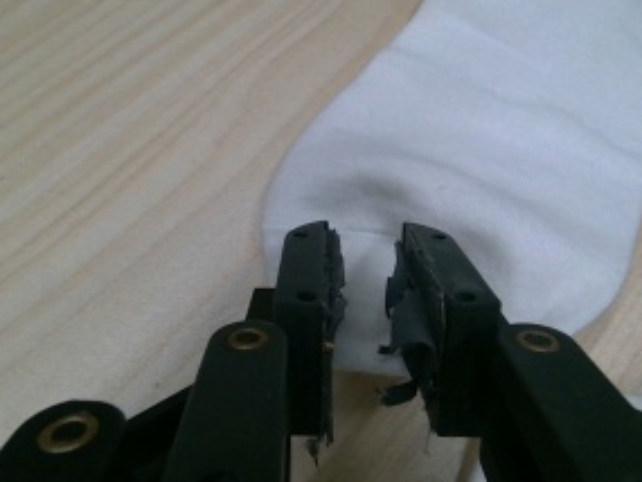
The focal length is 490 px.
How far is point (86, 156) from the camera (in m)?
0.13
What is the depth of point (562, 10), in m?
0.15
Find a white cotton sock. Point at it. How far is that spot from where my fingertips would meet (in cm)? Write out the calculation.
Where the fingertips would meet: pixel (366, 273), depth: about 11.4 cm
White cotton sock: pixel (492, 138), depth: about 12.0 cm
Forward = object depth - fingertip depth = 12.0 - 11.4 = 0.6 cm
Right of the fingertips: about 3.2 cm
Down from the fingertips: about -3.3 cm
Total distance = sqrt(forward^2 + right^2 + down^2) = sqrt(0.6^2 + 3.2^2 + (-3.3)^2) = 4.6 cm
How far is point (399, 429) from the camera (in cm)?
10.4
